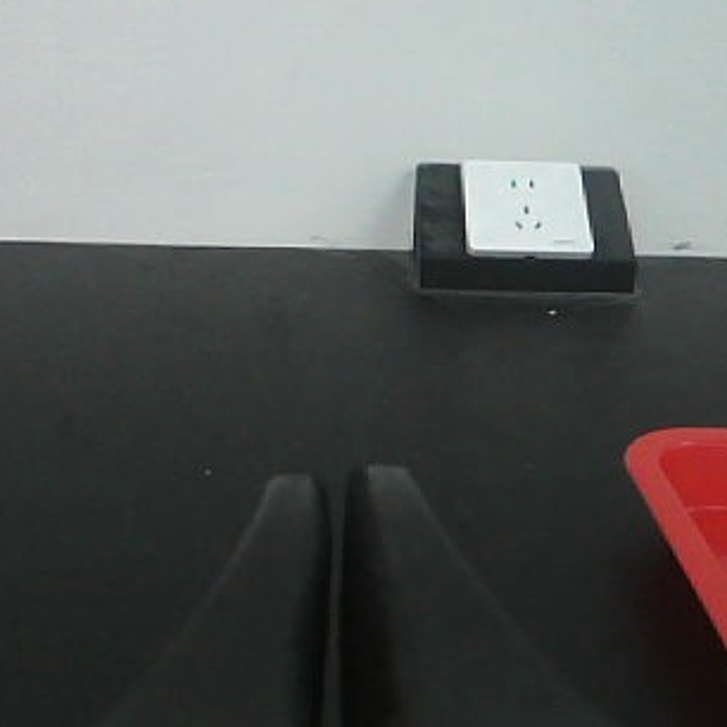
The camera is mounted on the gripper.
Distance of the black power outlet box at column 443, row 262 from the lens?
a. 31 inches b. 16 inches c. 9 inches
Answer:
a. 31 inches
